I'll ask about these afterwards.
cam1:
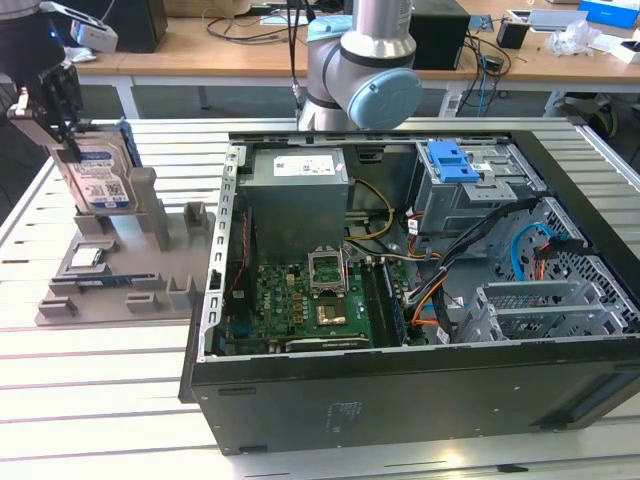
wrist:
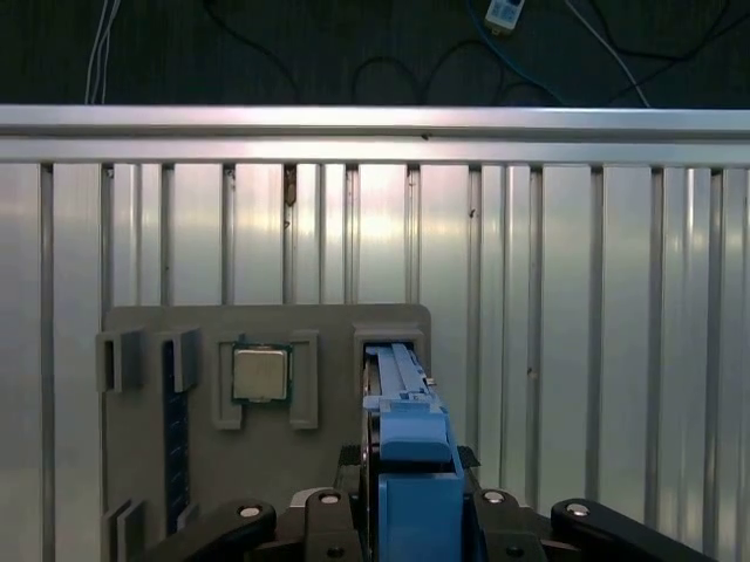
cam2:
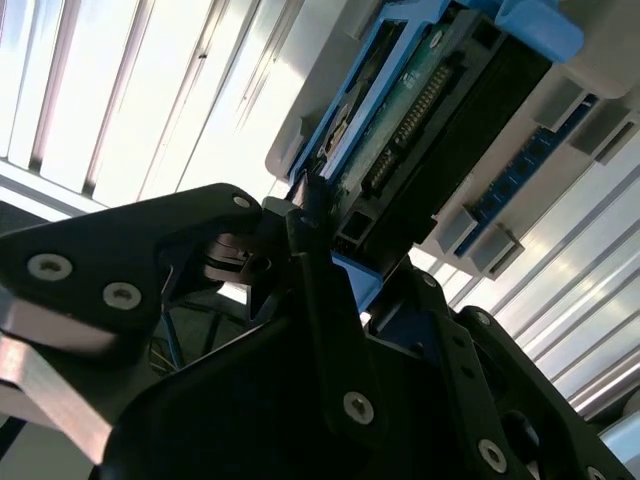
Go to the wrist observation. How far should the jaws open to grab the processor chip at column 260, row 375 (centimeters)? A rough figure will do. Approximately 3 cm
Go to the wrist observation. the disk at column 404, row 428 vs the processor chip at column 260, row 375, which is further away The processor chip
